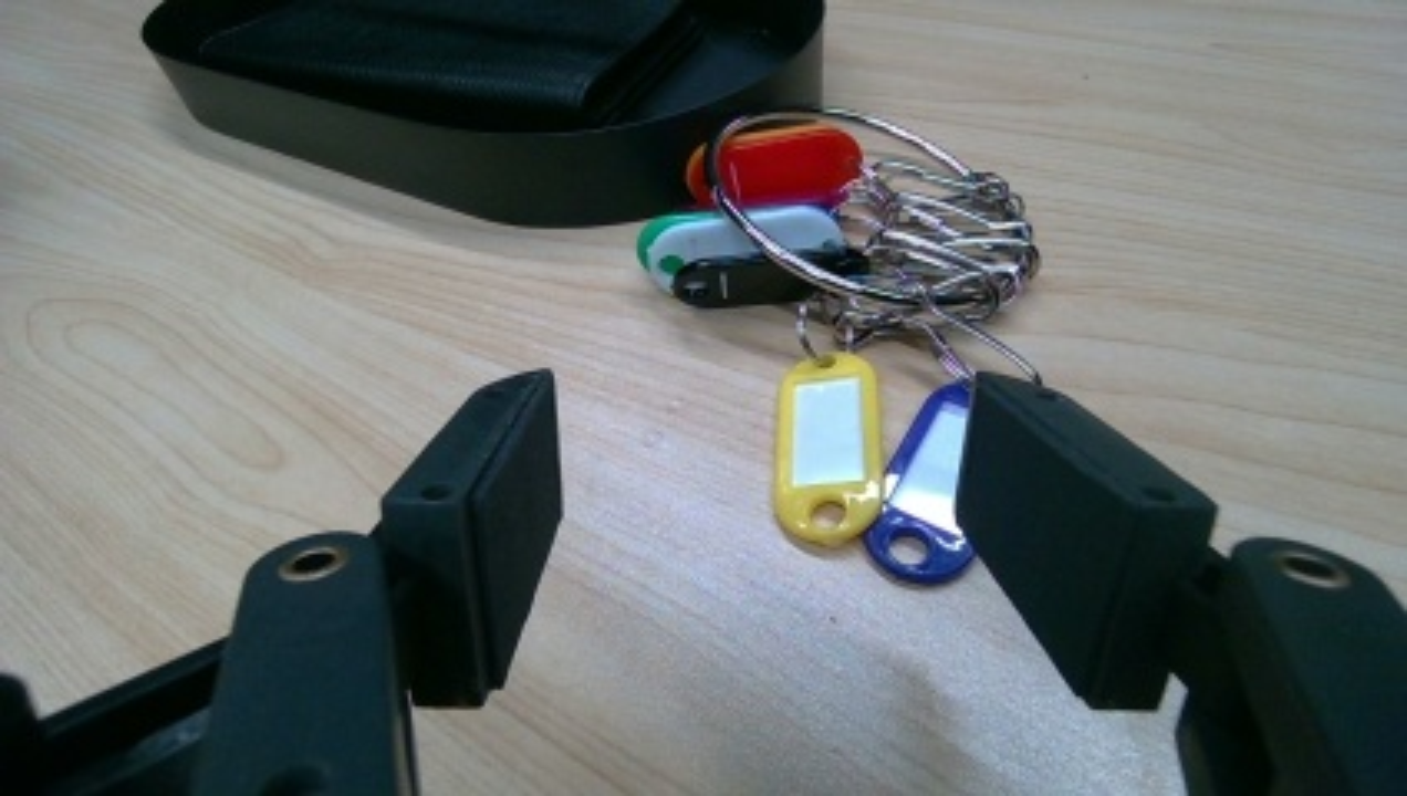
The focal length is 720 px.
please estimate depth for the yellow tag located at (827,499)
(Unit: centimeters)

13.9 centimeters

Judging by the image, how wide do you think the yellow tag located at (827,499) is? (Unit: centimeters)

2.0 centimeters

